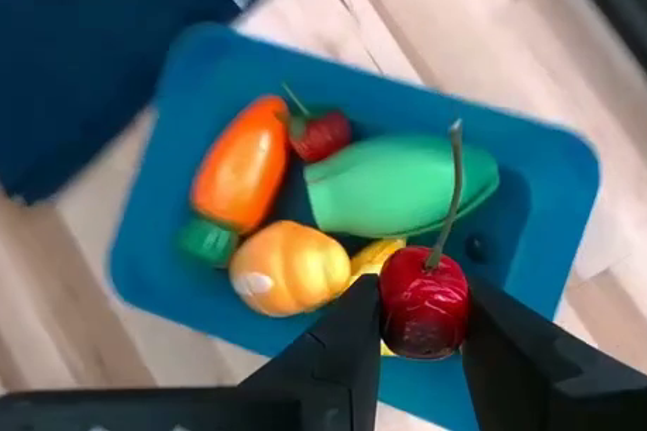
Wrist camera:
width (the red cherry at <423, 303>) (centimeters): 2
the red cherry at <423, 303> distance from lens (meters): 0.09
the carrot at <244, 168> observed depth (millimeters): 227
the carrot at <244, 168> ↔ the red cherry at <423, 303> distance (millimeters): 162
